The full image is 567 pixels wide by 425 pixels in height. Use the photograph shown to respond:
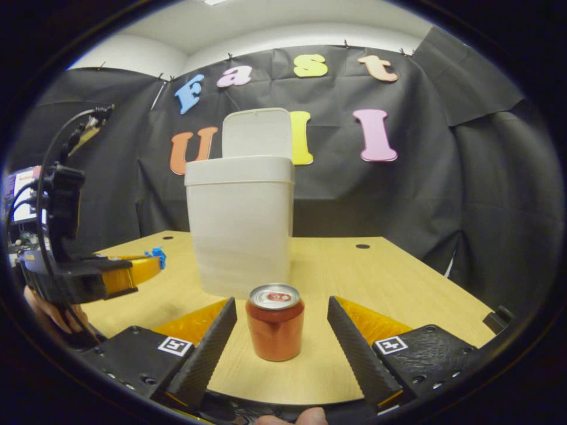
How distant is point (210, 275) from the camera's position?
34.0cm

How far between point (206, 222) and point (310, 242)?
1.700ft

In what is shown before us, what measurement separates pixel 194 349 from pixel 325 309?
296 mm

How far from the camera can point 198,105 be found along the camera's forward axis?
911 mm

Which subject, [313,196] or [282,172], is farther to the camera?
[313,196]

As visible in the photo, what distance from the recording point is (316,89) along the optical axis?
29.77 inches

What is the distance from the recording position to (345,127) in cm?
73.5

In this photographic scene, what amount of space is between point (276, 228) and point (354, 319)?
23.3cm

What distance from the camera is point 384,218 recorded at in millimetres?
744

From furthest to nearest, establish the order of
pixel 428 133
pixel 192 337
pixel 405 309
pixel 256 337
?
pixel 428 133 → pixel 405 309 → pixel 256 337 → pixel 192 337

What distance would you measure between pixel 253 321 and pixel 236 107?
1.077 meters

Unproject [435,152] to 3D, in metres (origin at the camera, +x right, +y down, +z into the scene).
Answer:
(0.697, -0.322, 0.609)

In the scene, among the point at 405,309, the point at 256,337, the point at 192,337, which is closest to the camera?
the point at 192,337

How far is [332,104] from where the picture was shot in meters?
0.744

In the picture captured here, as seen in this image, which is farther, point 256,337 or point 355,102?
point 355,102

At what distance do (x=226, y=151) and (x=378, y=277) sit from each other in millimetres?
559

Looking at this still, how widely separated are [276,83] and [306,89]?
0.607 feet

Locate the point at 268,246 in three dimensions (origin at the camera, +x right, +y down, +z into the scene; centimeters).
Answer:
(-2.6, 6.7, 32.2)

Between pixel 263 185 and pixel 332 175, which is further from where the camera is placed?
pixel 332 175

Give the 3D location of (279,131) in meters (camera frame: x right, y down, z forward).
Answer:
(-0.010, -0.245, 0.460)

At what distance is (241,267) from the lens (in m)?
0.330

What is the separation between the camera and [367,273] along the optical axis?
17.17 inches

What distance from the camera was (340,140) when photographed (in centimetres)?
74.6
